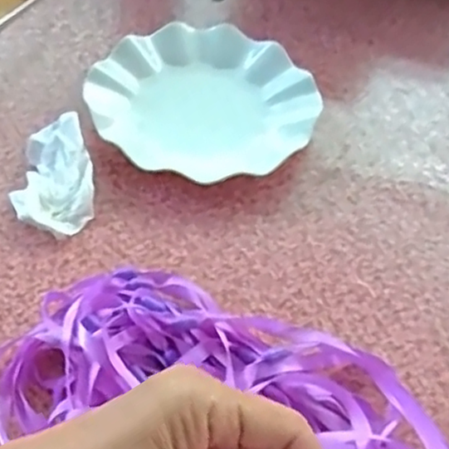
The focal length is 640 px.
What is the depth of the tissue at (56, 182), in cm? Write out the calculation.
Edge pixels: (62, 114), (62, 239)
True size ≈ 9.4 cm
Size in the image = 239 - 114 = 125 px
Distance = focal length · true size / size in the image = 640 · 9.4 / 125 = 48.1 cm
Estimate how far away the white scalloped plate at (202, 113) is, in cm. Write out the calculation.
Edge pixels: (84, 101), (322, 101)
True size ≈ 20.1 cm
Size in the image = 322 - 84 = 238 px
Distance = focal length · true size / size in the image = 640 · 20.1 / 238 = 54.1 cm
